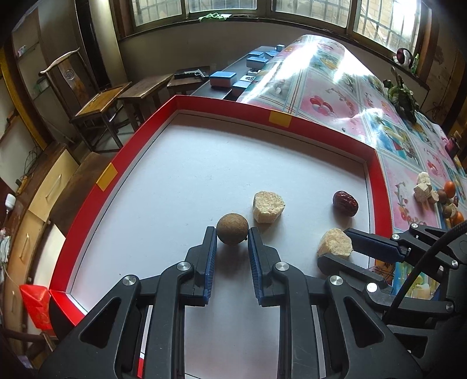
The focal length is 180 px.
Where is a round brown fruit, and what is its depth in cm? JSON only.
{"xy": [232, 228], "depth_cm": 11.2}
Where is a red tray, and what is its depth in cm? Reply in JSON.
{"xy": [88, 201], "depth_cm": 12.0}
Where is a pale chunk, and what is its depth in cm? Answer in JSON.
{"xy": [268, 206], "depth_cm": 13.0}
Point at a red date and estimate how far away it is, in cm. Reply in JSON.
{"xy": [345, 203], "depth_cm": 13.7}
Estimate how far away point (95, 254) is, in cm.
11.9
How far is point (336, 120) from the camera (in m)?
0.241
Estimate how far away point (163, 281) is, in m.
0.067
